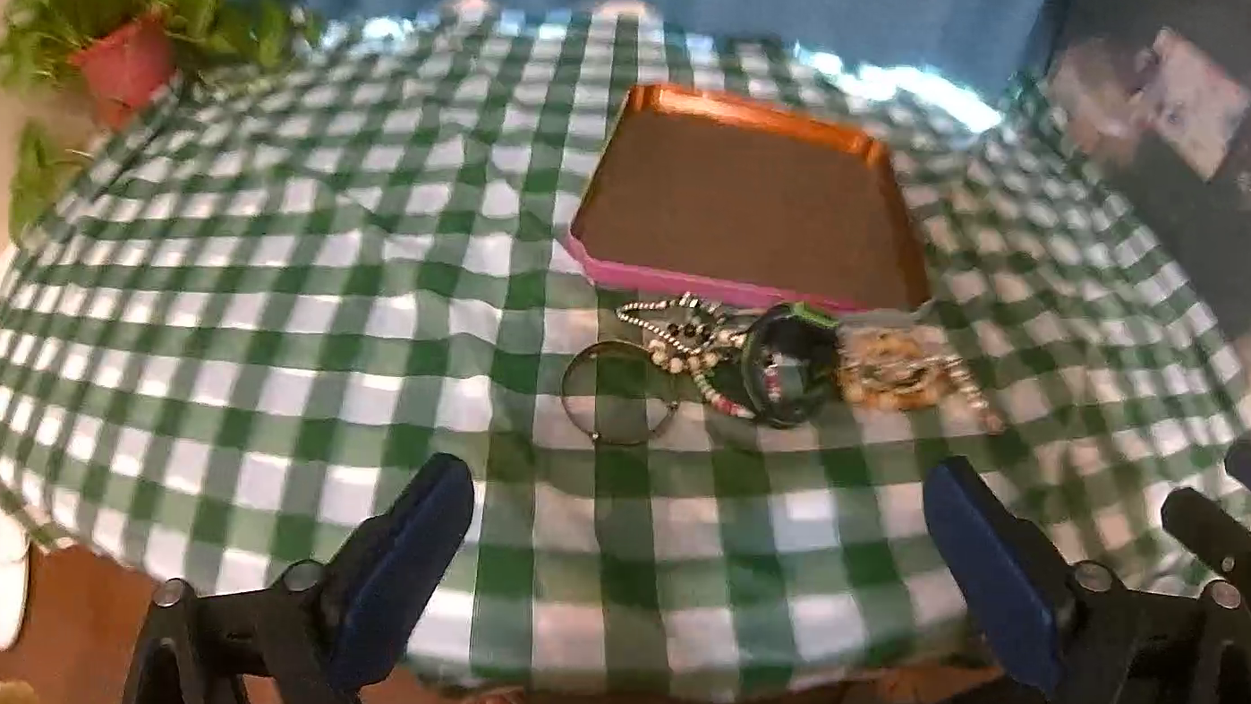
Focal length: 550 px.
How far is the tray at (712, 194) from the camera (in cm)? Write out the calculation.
Actual size ≈ 25.6 cm
Edge pixels: (591, 178), (913, 231)
Size in the image = sqrt((913 - 591)^2 + (231 - 178)^2) = 326 px
Depth = focal length * actual size / size in the image = 550 * 25.6 / 326 = 43.2 cm
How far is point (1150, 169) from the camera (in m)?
0.459
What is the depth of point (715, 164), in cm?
45.2
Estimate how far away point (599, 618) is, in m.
0.211
